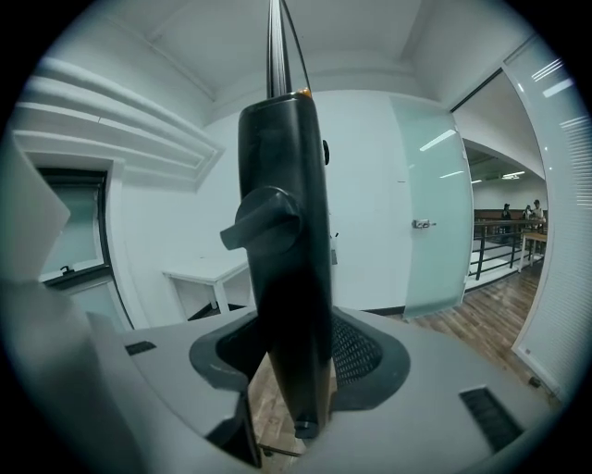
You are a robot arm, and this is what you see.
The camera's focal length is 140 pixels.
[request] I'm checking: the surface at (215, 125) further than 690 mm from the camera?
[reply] Yes
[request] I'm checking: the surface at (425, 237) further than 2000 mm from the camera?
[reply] No
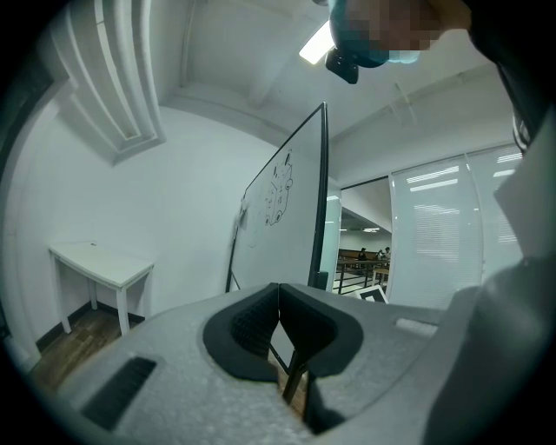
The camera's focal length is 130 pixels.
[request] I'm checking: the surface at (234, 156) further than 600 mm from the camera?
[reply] Yes
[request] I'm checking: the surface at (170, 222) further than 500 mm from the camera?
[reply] Yes
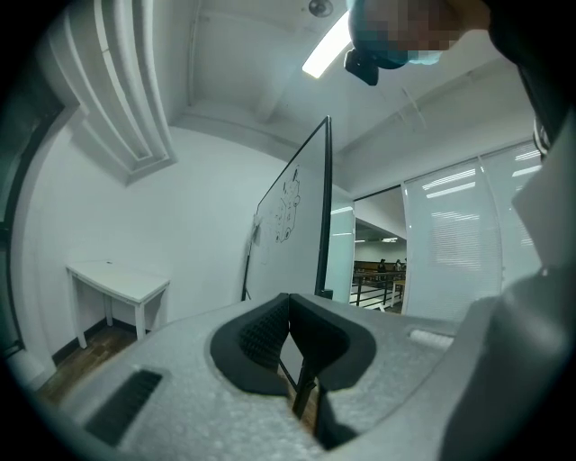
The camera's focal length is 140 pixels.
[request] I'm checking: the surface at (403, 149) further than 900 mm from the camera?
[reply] Yes
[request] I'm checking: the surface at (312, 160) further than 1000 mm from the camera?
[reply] No
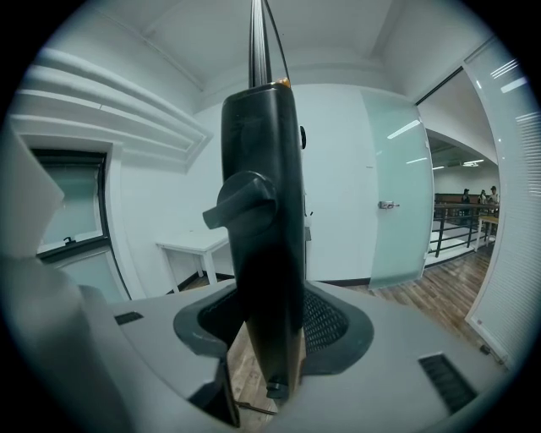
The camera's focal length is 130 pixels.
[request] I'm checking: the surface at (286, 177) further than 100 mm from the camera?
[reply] No
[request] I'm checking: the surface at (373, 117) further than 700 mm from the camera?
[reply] Yes
